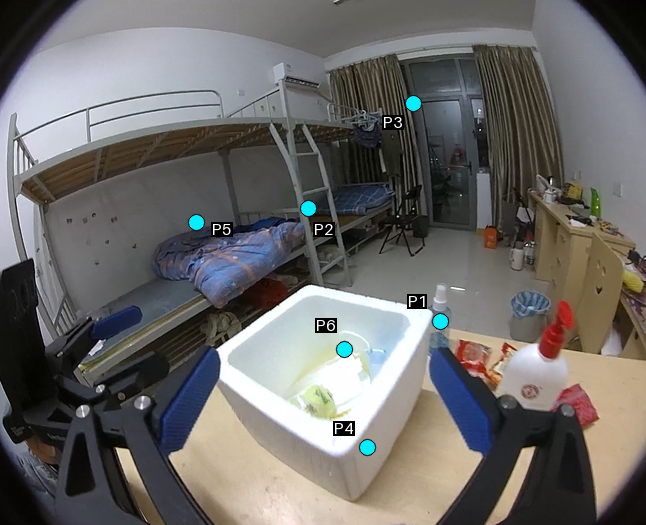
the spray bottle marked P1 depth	14.4 inches.
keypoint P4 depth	5.8 inches.
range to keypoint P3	116.5 inches.
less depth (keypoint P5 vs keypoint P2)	Keypoint P5.
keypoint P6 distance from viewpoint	12.6 inches.
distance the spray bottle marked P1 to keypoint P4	10.7 inches.
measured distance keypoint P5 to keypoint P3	128.9 inches.
